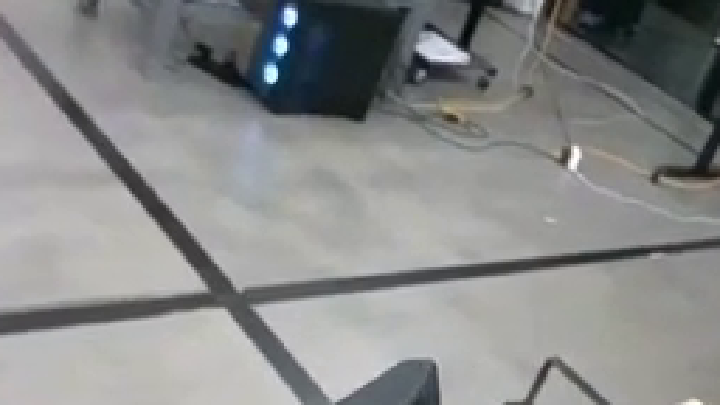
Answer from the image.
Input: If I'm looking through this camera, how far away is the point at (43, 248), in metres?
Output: In this image, the depth of the point at (43, 248) is roughly 2.536 metres.
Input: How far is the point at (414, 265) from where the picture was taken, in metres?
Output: Relative to the camera, the point at (414, 265) sits at a depth of 3.045 metres.
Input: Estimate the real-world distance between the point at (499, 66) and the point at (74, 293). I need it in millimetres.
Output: The actual distance between the point at (499, 66) and the point at (74, 293) is close to 3661 millimetres.
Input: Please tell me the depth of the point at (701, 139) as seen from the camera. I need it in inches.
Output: From where the picture was taken, the point at (701, 139) is about 211.5 inches away.
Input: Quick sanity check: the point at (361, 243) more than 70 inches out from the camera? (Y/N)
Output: Y
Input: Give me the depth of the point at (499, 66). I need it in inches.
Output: The point at (499, 66) is at a depth of 218.5 inches.
